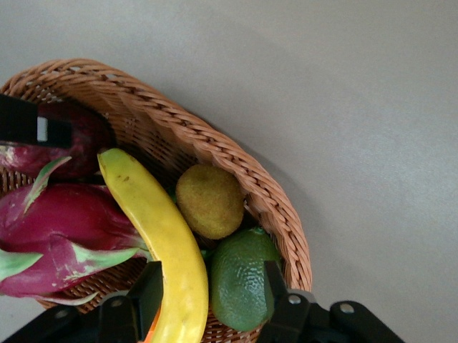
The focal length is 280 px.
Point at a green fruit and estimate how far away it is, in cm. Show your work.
Position in the image: (237, 299)
Edge pixels: (234, 329), (251, 229)
Apparent size = sqrt((251 - 234)**2 + (329 - 229)**2) = 101 px
Real size ~ 8.0 cm
Distance from the camera = focal length * real size / apparent size = 280 * 8.0 / 101 = 22.2 cm
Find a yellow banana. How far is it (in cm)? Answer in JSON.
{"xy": [142, 198], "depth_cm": 21.7}
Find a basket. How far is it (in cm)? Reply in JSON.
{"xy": [153, 128], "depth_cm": 27.2}
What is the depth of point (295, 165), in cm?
26.3
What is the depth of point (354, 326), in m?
0.094
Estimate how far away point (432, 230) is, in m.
0.246
